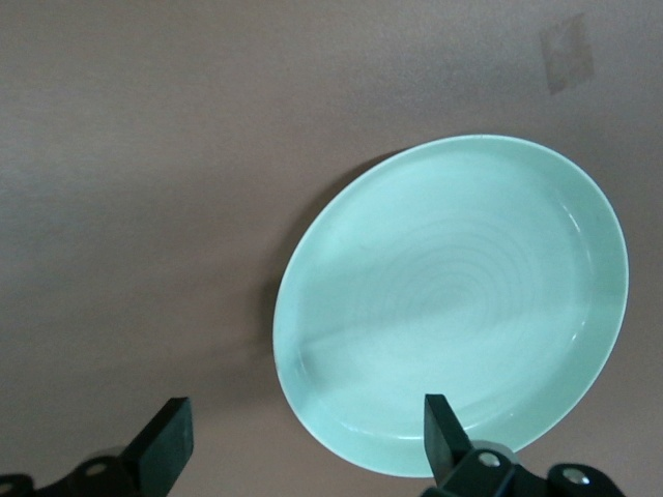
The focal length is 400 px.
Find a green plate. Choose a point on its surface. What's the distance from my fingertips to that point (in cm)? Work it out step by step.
Where the fingertips would meet: at (309, 404), depth ~ 16.4 cm
Green plate: at (461, 274), depth ~ 21.1 cm
Ahead = object depth - fingertip depth = 21.1 - 16.4 = 4.7 cm
Right of the fingertips ~ 7.7 cm
Down from the fingertips ~ -5.1 cm
Distance = sqrt(ahead**2 + right**2 + down**2) = sqrt(4.7**2 + 7.7**2 + (-5.1)**2) = 10.4 cm
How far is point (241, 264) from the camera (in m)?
0.192
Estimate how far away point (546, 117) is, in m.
0.194
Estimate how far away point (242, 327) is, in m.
0.202
